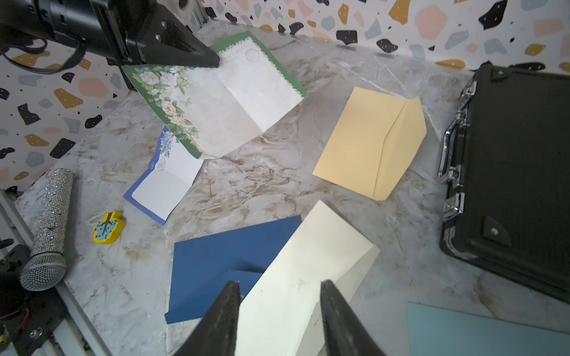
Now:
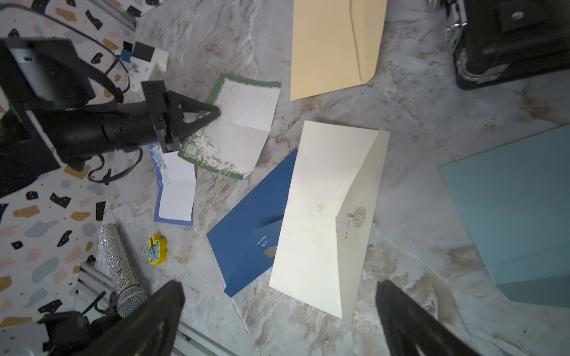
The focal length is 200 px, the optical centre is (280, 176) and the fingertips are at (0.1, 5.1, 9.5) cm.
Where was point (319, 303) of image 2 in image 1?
out of view
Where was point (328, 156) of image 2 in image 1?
[326, 241]
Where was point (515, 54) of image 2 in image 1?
[486, 254]
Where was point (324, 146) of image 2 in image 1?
[326, 230]
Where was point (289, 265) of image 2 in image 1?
[250, 322]
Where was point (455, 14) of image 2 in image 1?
[457, 200]
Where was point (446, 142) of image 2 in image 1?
[417, 283]
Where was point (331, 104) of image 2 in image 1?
[343, 199]
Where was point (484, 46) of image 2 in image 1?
[469, 236]
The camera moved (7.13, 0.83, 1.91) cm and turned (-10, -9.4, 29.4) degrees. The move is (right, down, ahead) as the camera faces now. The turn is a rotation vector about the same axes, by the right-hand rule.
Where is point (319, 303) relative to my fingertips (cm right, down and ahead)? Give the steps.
Same point in image 1: out of view, so can't triangulate
Depth: about 25.0 cm
Right of the camera: about 4.8 cm
Down from the camera: about 14.8 cm
From the fingertips = (right, down, depth) - fingertips = (4.8, 14.8, 25.0) - (0.1, 5.1, 9.5) = (4.7, 9.7, 15.5) cm
Between the fingers? no
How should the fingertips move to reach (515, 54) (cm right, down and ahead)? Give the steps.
Same point in image 1: (486, 254)
Lens distortion: small
Corrected for the turn = (486, 254) rotated by (10, 9.4, -29.4) degrees = (572, 88)
Parallax in x = 572 - 515 = 57 px
Pixels from centre = 572 - 280 = 292 px
Depth = (focal length * move right - pixels from centre * move ahead) / parallax = (200 * 7.13 - 292 * 1.91) / 57 = (1426 - 557.72) / 57 = 868.28 / 57 = 15.2 cm
Right of the camera: about 17.9 cm
Down from the camera: about -8.6 cm
From the fingertips = (right, down, depth) - fingertips = (17.9, -8.6, 15.2) - (0.1, 5.1, 9.5) = (17.8, -13.7, 5.7) cm
Between the fingers? no
